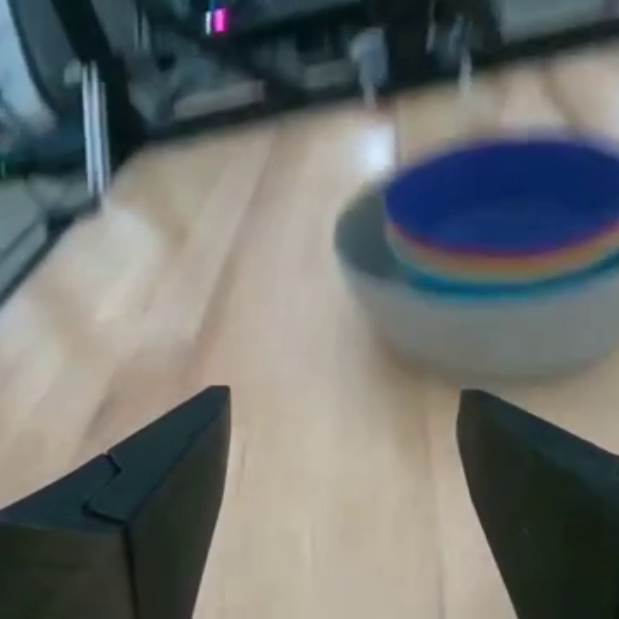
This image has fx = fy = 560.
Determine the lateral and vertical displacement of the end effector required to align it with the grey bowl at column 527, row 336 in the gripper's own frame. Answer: 8.6cm right; 3.8cm down
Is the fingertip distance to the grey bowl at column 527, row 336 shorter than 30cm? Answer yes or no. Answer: yes
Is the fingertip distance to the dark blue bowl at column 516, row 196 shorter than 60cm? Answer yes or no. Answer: yes
